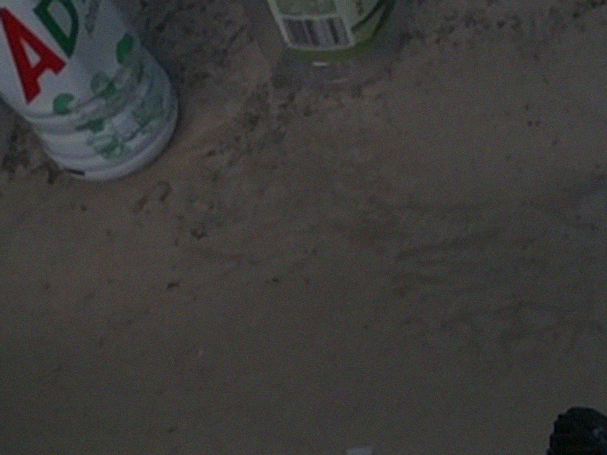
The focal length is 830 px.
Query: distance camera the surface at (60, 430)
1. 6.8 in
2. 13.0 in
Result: 2
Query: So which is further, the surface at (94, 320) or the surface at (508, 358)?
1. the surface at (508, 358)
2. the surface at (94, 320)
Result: 2
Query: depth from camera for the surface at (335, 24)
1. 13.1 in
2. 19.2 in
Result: 1
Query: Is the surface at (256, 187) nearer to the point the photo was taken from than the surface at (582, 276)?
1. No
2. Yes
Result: 1
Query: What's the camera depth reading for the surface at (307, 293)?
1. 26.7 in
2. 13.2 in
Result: 2
